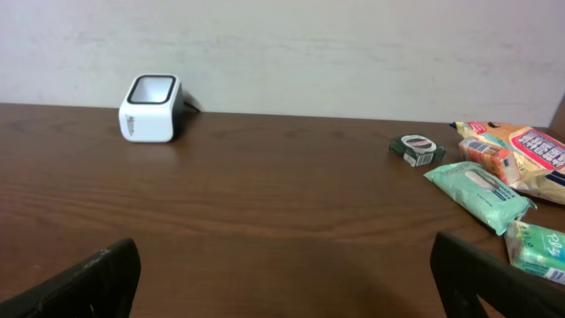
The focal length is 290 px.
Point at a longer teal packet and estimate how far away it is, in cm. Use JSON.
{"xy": [478, 190], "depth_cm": 36.3}
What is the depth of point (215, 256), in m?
0.30
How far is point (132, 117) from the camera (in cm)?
47.1
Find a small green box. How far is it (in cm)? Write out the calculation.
Pixel: (420, 151)
Edge pixels: (394, 138), (438, 161)
Span in pixels = sqrt((438 - 394)**2 + (161 - 138)**2) = 50 px
Physical span ~ 7.8 cm
Depth = focal length * physical span / span in pixels = 290 * 7.8 / 50 = 45.2 cm
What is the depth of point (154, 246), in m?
0.31
